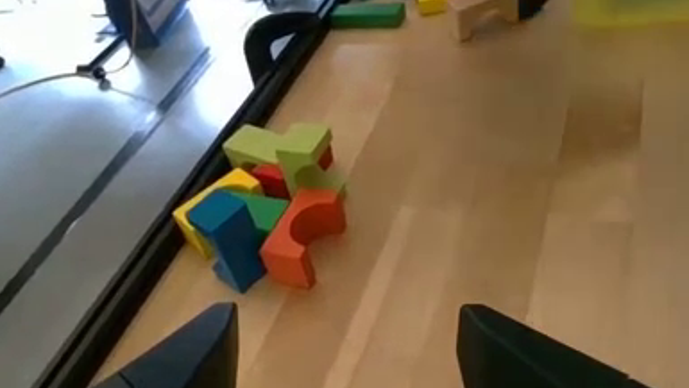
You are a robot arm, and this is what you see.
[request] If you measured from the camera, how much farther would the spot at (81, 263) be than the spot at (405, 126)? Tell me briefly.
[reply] Approximately 129 cm.
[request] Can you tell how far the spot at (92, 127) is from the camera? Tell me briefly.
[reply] 239 cm.
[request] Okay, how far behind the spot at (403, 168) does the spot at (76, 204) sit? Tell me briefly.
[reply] About 157 cm further away.
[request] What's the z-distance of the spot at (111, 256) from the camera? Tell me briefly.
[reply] Approximately 176 cm.
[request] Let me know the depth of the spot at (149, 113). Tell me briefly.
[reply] The depth is 238 cm.
